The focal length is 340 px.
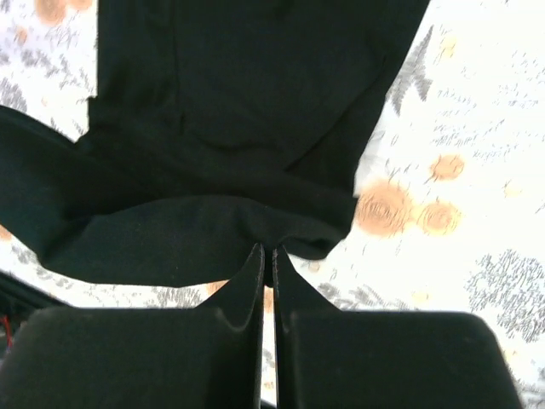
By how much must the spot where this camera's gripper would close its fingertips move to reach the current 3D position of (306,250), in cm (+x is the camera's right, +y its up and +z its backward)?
(2.8, -1.3, -10.8)

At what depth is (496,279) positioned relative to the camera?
0.814 ft

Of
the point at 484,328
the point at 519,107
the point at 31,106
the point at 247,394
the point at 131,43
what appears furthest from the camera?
the point at 31,106

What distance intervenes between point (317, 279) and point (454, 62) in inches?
7.73

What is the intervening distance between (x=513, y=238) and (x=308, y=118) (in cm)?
17.4

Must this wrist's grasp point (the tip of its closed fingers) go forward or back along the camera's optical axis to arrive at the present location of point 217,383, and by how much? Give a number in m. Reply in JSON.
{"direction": "back", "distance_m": 0.109}

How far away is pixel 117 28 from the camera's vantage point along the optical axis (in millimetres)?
299

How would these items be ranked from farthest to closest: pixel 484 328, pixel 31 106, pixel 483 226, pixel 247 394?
1. pixel 31 106
2. pixel 483 226
3. pixel 247 394
4. pixel 484 328

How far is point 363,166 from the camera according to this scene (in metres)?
0.260

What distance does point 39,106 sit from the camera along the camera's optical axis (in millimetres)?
355

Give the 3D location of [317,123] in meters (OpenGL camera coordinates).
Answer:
(0.035, 0.067, -0.262)

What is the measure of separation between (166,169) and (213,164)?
0.047 meters

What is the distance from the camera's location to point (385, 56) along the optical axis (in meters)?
0.235

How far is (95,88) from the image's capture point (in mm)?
325

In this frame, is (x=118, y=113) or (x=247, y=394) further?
(x=118, y=113)

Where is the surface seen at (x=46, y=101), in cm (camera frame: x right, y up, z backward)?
(-24.0, 11.3, -35.0)

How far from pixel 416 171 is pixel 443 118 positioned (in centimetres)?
4.1

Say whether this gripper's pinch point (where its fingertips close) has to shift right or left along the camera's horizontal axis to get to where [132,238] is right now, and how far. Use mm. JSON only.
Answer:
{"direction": "left", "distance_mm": 93}

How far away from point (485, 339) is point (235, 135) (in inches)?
10.71

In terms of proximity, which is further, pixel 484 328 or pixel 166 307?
pixel 166 307

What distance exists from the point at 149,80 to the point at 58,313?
310mm

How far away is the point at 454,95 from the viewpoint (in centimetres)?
22.8

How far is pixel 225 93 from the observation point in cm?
28.3

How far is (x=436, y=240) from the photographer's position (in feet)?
0.839

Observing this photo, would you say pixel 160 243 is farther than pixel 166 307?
No

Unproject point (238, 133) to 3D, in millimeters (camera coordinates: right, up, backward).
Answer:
(-29, 64, -287)

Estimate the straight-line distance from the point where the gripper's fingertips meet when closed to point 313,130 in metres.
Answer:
0.145
